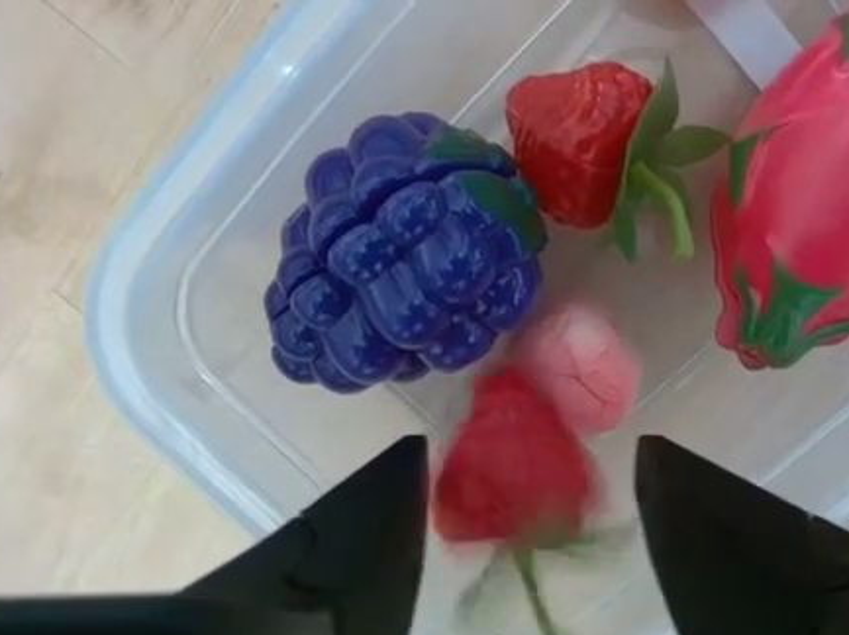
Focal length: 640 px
From the tips of the fingers, how far forward along the approach axis is the tupperware at 183,294, in millimeters? No need to be exact.
=> 57 mm
Sideways, where's the tupperware at 183,294 compared to the fingertips, in millimeters? No need to be exact.
=> left 84 mm
Tell me the distance from the viewpoint to the blurred red strawberry at 514,467. Report lengths in millimeters. No need to be exact.
=> 103 mm
How far off is the purple berry at 397,249 from the fingertips in each gripper direction, in millimeters? No need to be exact.
=> left 24 mm, up 36 mm, forward 11 mm
Based on the hand-eye camera, up or down to aim at the tupperware at 183,294?
=> up
Gripper-to-blurred red strawberry at 514,467 alignment offset, please. Report lengths in millimeters. No need to be exact.
=> left 4 mm, up 4 mm
